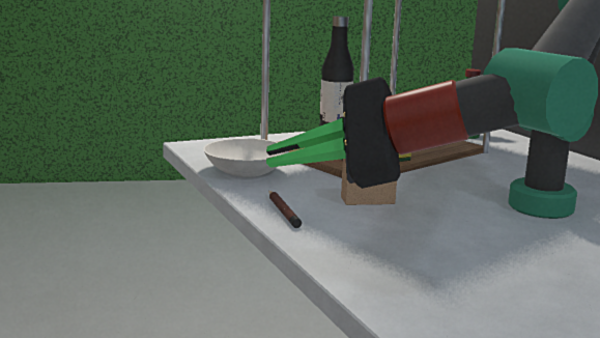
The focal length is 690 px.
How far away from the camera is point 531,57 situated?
0.623 m

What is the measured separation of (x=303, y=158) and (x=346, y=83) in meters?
0.573

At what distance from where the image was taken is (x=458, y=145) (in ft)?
4.269

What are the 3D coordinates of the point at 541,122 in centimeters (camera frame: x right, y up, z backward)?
(21.4, 4.1, -60.8)

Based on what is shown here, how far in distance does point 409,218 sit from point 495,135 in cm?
58.0

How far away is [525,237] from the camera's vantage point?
2.934ft

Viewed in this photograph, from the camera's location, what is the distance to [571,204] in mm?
969

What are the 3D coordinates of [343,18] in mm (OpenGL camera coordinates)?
(78, 271, -1235)

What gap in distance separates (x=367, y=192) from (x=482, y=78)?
37.7cm

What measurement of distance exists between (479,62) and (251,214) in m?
0.829

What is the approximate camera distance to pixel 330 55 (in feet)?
4.117

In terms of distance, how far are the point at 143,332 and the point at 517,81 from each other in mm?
2091

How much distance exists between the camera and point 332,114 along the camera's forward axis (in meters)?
1.271

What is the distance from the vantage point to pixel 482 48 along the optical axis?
154.1cm

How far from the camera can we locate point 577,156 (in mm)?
1307

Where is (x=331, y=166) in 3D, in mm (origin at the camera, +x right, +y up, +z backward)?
(52, 4, -1138)

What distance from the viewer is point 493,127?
2.107ft
